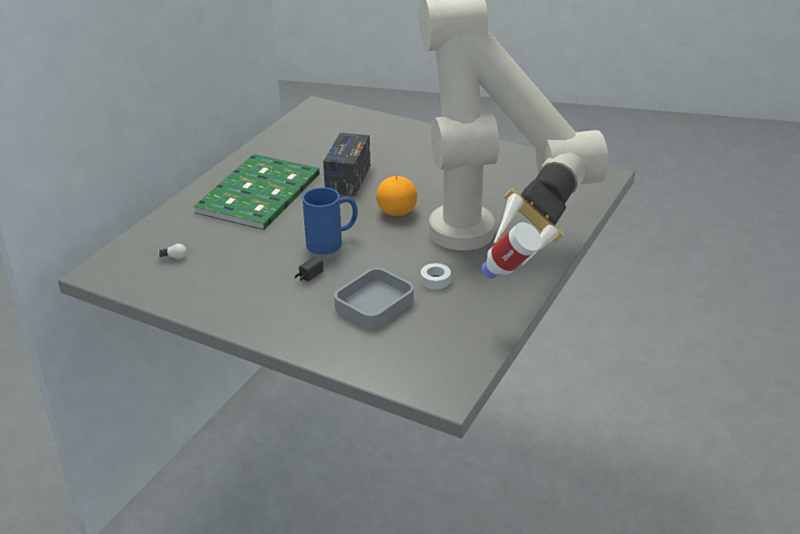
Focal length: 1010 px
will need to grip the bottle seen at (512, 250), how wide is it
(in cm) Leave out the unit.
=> 5
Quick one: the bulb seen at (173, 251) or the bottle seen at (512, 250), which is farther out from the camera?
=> bulb
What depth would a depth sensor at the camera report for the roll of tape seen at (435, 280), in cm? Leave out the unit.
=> 176
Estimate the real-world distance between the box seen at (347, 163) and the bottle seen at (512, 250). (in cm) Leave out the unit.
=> 55
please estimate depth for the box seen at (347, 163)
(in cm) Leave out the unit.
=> 200
